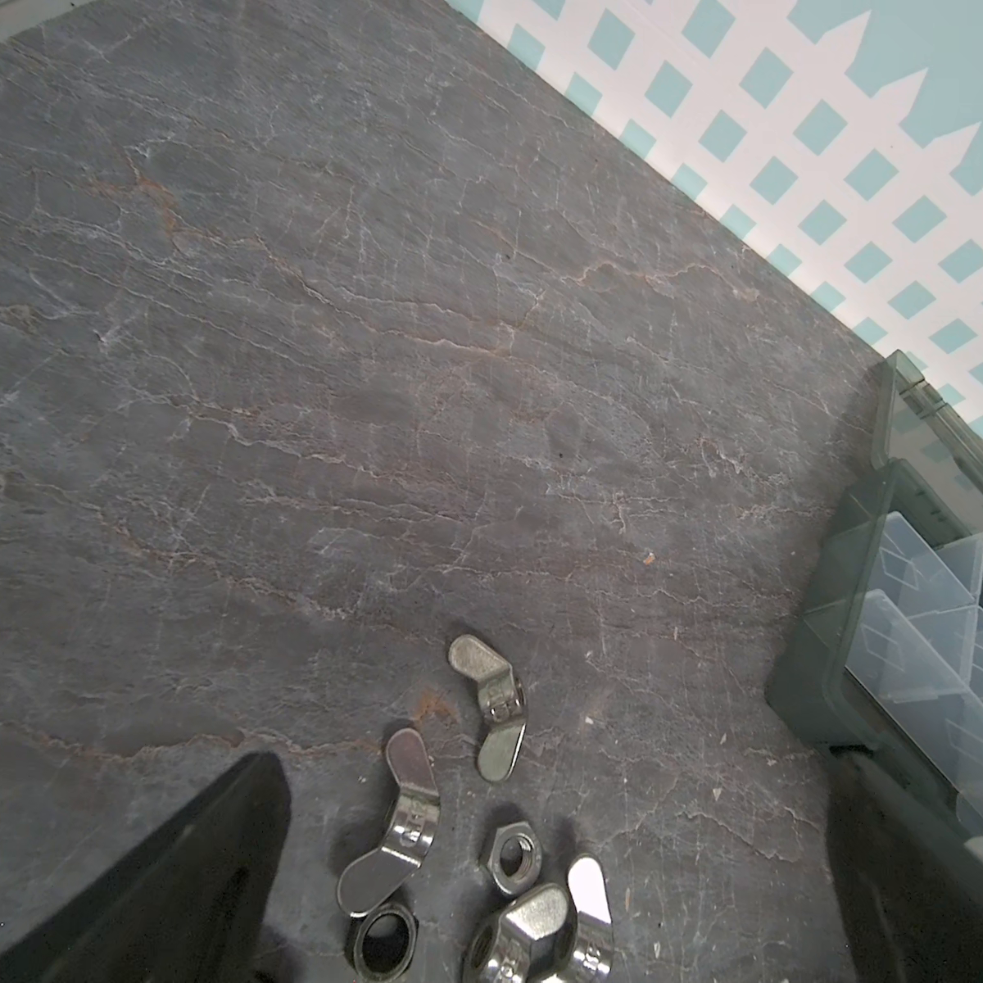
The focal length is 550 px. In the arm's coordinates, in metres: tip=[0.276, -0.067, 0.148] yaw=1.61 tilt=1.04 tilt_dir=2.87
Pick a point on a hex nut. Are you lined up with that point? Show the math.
Hex nut: at (514, 855)
Where the gripper would land, going straight down: (369, 793)
Gap right in the image ≈ 0.058 m
Gap up in the image ≈ -0.020 m
Image right, in the arm's axes = (cos(yaw), sin(yaw)) = (cos(1.61), sin(1.61)) = (-0.039, 0.999)
Image up, in the arm's axes = (-sin(yaw), cos(yaw)) = (-0.999, -0.039)
Move = gap right · image right + gap up · image up = 0.058 · (-0.039, 0.999) + (-0.020) · (-0.999, -0.039) = (0.018, 0.059) m
Target = tip + move = (0.276, -0.067) + (0.018, 0.059) = (0.294, -0.008) m
Distance to move = √(0.018² + 0.059²) = 0.062 m
Lined up (within 0.02 m)? 0.062 ≥ 0.02, so no
